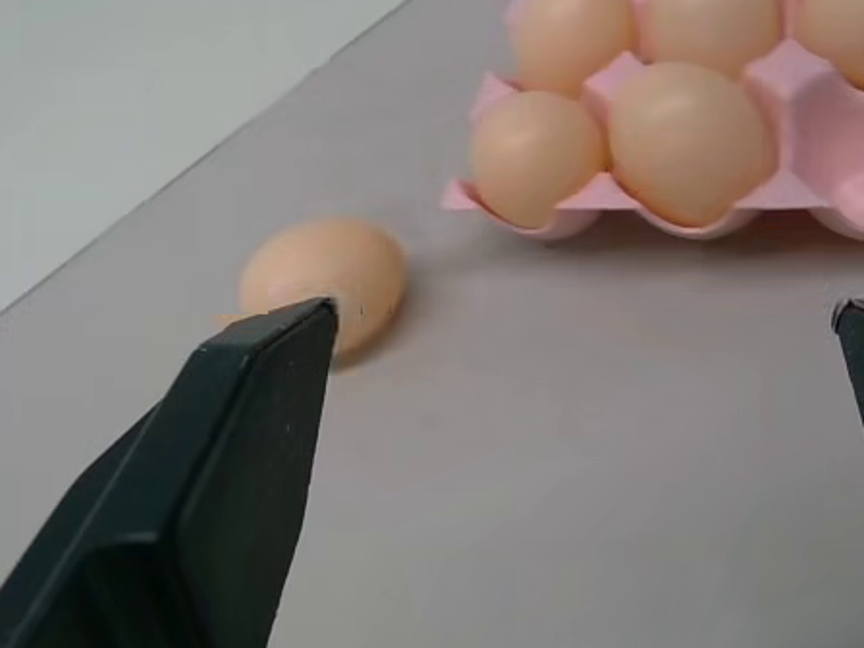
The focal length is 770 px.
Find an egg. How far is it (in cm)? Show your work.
Pixel: (323, 278)
Opposite edges: (253, 253), (400, 311)
Apparent size = √((400 - 253)² + (311 - 253)²) = 158 px
Actual size ≈ 4.3 cm
Depth = focal length · actual size / apparent size = 770 · 4.3 / 158 = 21.0 cm
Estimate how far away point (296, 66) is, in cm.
33.1
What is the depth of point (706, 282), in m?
0.199
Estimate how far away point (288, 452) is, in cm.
8.2
